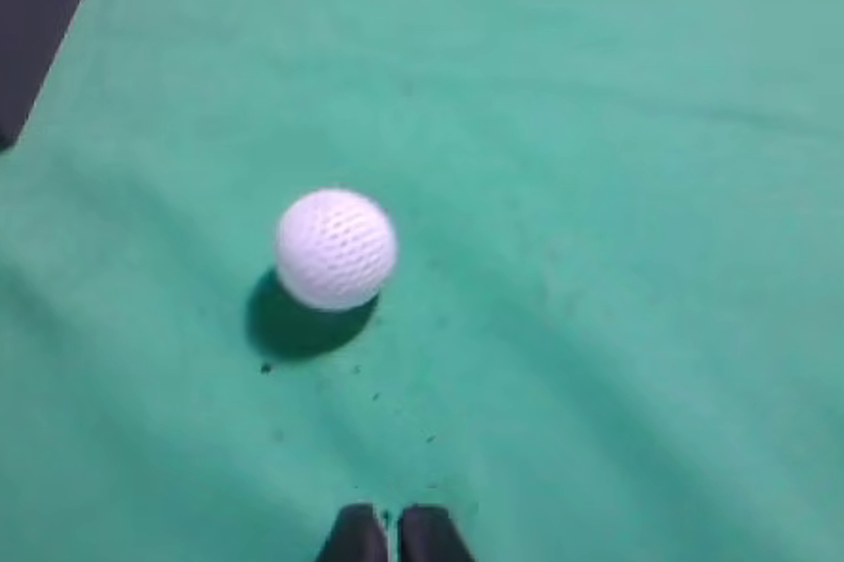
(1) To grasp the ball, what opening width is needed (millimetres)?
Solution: That'd be about 39 mm.
